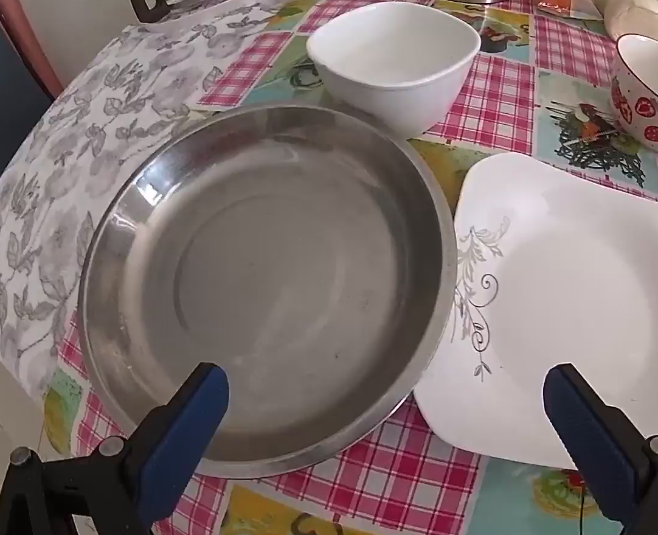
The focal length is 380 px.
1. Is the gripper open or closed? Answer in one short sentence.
The gripper is open.
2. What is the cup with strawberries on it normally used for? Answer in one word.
Drinking
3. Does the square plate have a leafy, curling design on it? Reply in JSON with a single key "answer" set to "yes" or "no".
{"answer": "yes"}
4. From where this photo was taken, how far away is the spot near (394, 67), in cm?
27.9
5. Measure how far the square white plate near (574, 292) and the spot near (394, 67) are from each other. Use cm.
22.7
